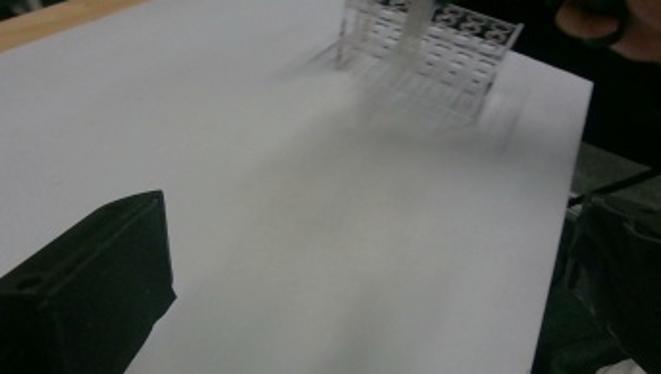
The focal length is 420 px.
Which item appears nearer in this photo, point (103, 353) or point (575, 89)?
point (103, 353)

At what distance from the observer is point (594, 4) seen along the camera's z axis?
277 millimetres

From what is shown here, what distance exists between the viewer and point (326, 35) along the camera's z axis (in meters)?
0.493

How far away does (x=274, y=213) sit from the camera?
29.3cm

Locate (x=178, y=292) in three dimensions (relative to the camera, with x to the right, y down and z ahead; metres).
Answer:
(-0.089, 0.061, 0.242)

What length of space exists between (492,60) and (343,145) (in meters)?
0.156

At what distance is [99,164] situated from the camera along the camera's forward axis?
0.304 m

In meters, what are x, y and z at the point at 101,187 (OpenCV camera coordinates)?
(-0.159, 0.001, 0.289)

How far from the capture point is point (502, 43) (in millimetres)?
379

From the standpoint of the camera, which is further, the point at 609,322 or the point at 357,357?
the point at 357,357

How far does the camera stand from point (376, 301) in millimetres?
254

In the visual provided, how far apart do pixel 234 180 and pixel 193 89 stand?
0.125m

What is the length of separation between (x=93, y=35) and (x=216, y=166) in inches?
9.33

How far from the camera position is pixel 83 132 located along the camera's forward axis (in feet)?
1.071

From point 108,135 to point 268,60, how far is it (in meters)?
0.180

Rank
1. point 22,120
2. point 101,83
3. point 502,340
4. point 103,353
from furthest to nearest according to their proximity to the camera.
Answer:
point 101,83
point 22,120
point 502,340
point 103,353

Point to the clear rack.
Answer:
(426, 43)

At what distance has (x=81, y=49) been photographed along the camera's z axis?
0.408 metres
